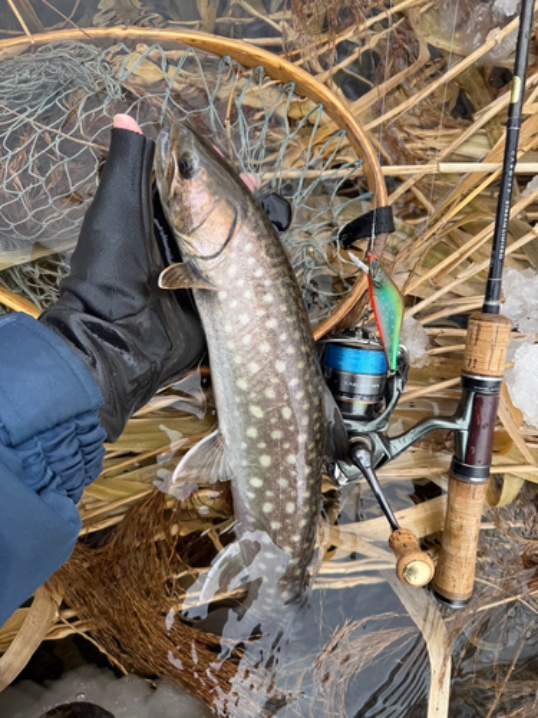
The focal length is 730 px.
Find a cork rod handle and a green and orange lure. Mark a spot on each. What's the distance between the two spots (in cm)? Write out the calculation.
Cork rod handle: at (471, 463), depth ≈ 42.4 cm
Green and orange lure: at (385, 308), depth ≈ 37.3 cm
Offset in the image plane ≈ 10.4 cm
Depth offset = 42.4 − 37.3 = 5.1 cm
Total distance = √(offset in the image plane² + depth offset²) = √(10.4² + 5.1²) = 11.6 cm
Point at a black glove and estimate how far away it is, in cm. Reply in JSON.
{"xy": [124, 293], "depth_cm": 38.1}
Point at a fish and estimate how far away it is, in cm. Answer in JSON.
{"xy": [250, 368], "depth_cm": 39.4}
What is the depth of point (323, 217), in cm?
45.5
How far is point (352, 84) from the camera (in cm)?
46.7
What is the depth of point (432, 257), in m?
0.481
